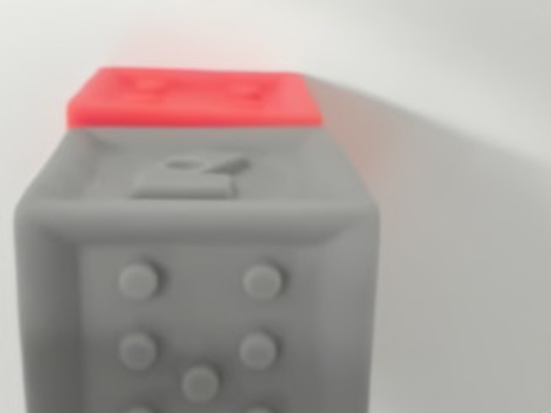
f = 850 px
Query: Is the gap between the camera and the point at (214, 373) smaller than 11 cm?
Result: No
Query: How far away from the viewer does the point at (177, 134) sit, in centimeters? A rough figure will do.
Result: About 17 cm
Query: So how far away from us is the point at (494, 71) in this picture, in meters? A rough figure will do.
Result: About 0.23 m
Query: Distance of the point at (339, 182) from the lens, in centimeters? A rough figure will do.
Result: About 14 cm
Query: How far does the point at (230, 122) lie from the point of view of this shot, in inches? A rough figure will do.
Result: About 7 in
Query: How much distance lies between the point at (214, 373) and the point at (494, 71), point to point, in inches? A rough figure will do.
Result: About 5 in
